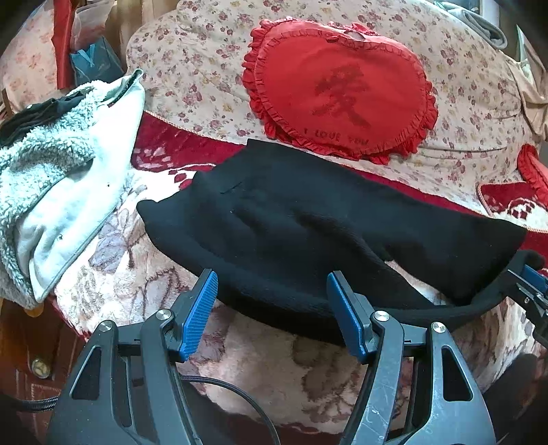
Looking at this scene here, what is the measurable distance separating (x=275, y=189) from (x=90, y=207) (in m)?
0.293

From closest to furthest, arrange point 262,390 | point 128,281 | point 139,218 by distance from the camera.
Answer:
1. point 262,390
2. point 128,281
3. point 139,218

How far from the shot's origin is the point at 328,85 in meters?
0.323

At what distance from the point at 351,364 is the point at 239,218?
0.628ft

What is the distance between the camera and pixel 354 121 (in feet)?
1.160

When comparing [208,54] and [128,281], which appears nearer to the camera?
[128,281]

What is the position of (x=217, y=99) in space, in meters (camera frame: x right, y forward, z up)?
(-0.140, 0.468, 0.325)

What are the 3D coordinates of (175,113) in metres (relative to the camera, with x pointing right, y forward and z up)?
(-0.248, 0.454, 0.290)

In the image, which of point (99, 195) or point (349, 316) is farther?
point (99, 195)

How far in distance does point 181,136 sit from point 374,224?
393 mm

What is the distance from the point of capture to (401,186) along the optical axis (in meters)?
0.312

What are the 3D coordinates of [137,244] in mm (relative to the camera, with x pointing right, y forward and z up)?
(-164, 221, -24)

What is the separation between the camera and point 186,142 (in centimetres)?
37.9

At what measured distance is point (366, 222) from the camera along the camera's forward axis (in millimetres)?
214

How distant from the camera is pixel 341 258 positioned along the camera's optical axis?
0.182m

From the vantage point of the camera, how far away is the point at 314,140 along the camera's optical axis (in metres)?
0.410

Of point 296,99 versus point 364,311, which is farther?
point 296,99

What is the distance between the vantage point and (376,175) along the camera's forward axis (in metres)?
0.325

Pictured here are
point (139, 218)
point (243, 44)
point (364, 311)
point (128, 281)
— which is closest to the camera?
point (364, 311)

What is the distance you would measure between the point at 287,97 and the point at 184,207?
0.291 m

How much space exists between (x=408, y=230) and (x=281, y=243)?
0.152 metres

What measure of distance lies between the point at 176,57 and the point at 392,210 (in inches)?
26.85

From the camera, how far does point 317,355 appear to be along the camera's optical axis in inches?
6.56
